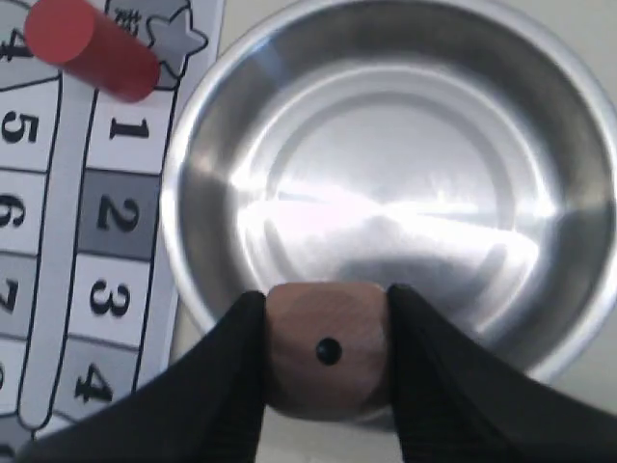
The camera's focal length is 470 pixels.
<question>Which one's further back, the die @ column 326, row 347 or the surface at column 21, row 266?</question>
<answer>the surface at column 21, row 266</answer>
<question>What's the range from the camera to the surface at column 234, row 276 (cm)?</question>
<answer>22.1cm</answer>
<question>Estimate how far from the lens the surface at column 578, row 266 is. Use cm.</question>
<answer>18.8cm</answer>
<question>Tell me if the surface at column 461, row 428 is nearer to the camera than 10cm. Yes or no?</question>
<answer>yes</answer>
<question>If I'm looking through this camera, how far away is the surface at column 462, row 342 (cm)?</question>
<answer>8.7cm</answer>
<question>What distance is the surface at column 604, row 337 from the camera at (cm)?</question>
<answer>20.2cm</answer>
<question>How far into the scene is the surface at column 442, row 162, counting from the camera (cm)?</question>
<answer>22.1cm</answer>
